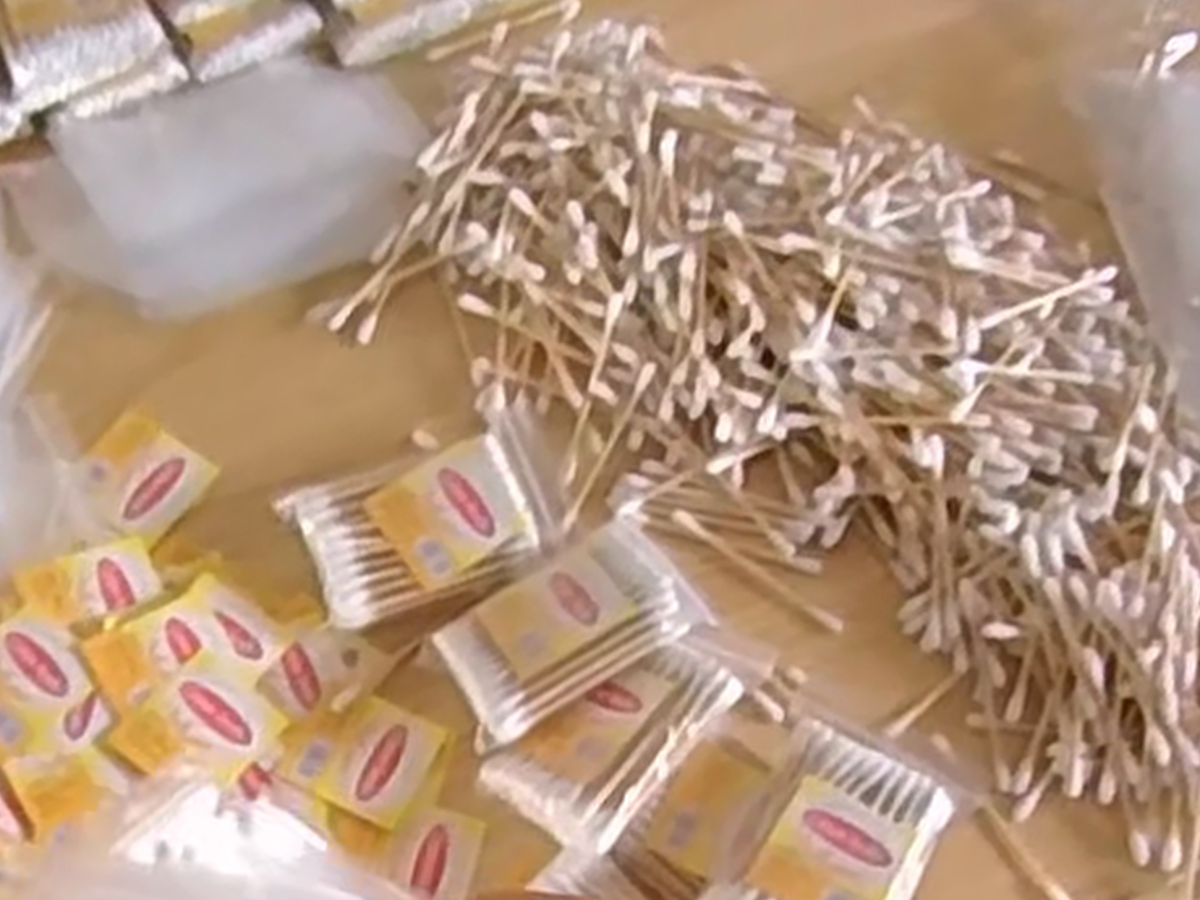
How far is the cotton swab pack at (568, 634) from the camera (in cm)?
54.3
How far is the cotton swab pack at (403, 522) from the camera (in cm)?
57.3
